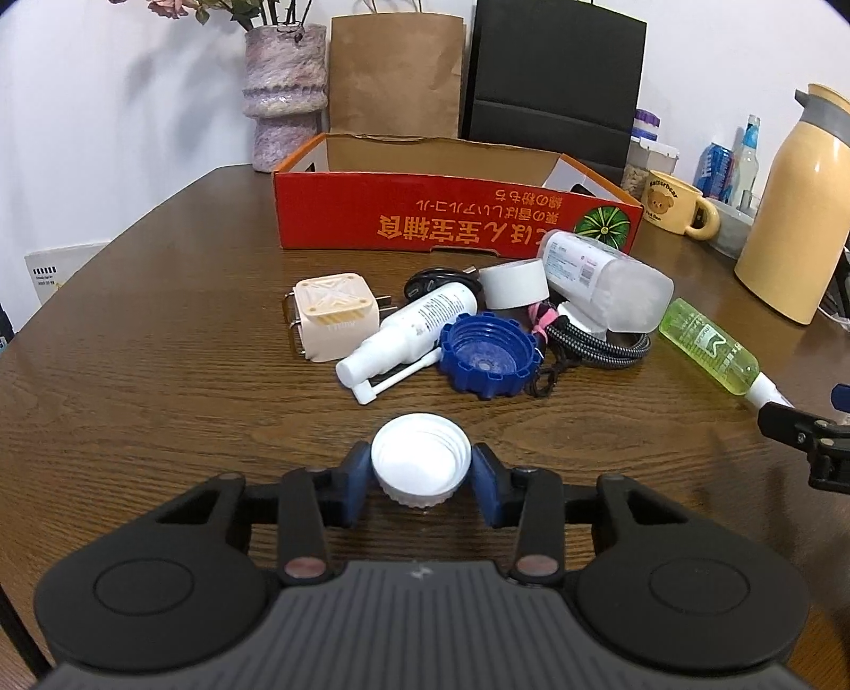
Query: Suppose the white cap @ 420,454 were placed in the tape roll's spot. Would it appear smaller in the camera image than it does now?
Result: yes
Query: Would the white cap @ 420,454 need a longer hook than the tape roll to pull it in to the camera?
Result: no
